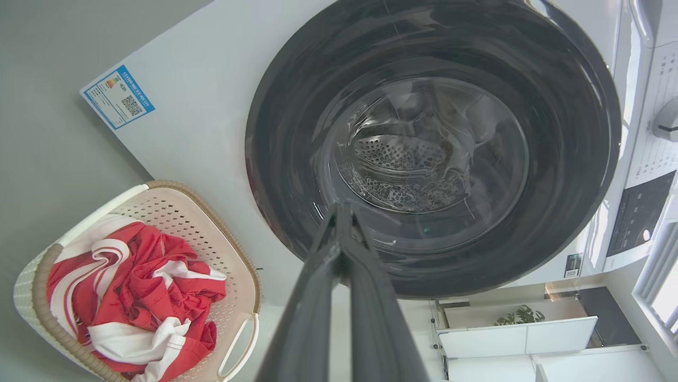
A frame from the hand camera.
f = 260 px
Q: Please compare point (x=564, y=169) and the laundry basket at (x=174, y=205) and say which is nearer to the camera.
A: Point (x=564, y=169).
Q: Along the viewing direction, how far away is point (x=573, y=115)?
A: 26.6 cm.
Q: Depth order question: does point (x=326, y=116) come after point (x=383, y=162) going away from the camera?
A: No.
